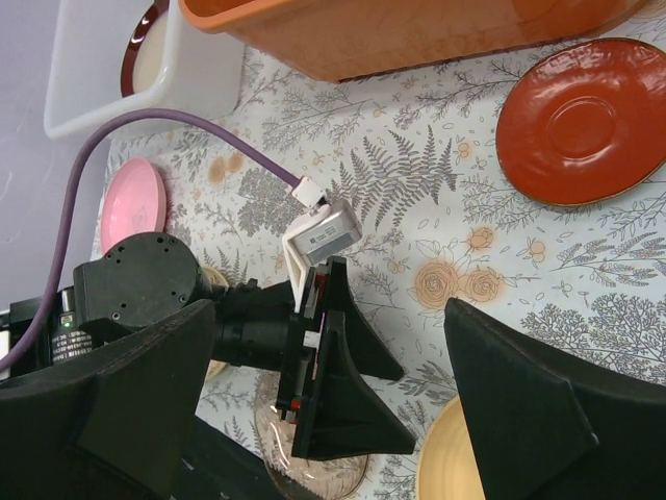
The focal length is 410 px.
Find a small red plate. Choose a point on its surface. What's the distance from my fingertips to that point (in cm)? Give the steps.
Where the fingertips would meet: at (329, 307), depth ≈ 14.9 cm
Small red plate: at (581, 127), depth ≈ 29.6 cm
Forward = object depth - fingertip depth = 29.6 - 14.9 = 14.7 cm
Right of the fingertips ≈ 18.2 cm
Down from the fingertips ≈ -11.2 cm
Straight-line distance = sqrt(forward^2 + right^2 + down^2) = sqrt(14.7^2 + 18.2^2 + (-11.2)^2) = 25.9 cm
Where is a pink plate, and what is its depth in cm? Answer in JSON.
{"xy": [135, 203], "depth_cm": 71.6}
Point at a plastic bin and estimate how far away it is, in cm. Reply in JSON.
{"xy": [336, 41], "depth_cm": 34.0}
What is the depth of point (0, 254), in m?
0.732
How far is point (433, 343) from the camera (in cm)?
35.8
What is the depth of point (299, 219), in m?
0.270
